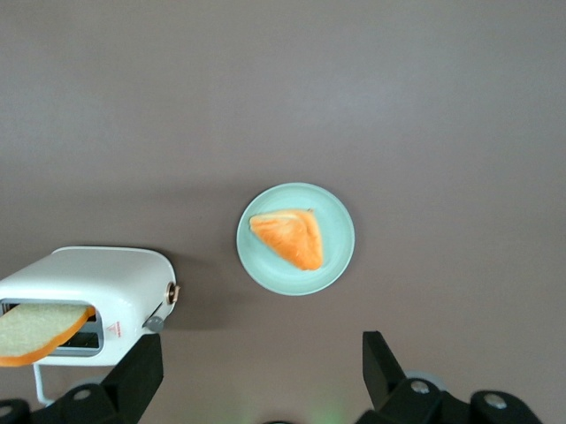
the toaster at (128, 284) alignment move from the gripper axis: Left: 0.22 m / down: 0.09 m
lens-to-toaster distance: 0.49 m
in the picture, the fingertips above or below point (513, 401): Above
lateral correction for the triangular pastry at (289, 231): Right
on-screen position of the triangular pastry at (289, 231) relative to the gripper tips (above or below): Above
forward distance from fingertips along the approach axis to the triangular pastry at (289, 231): 0.40 m
